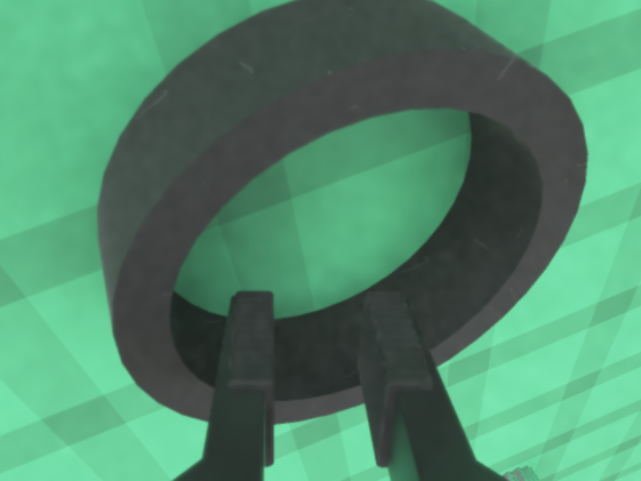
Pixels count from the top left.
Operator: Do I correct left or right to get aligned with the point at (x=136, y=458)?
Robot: left
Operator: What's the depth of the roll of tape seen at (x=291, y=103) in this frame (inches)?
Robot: around 3.1 in
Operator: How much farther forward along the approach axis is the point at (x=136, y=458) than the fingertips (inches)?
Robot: around 0.9 in
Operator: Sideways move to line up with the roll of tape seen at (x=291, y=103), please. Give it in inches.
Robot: left: 0.3 in
